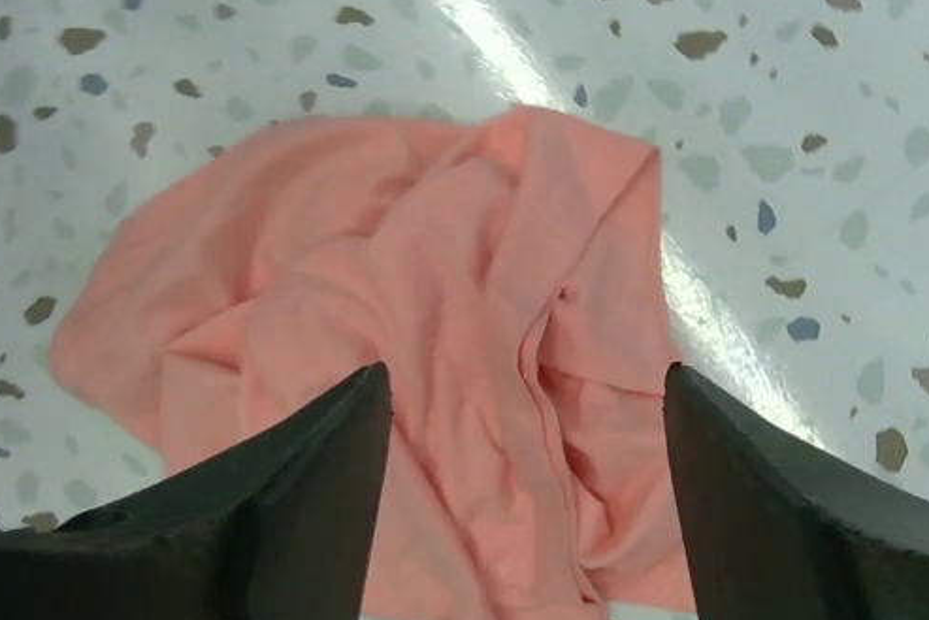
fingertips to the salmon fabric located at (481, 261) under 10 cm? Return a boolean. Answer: False
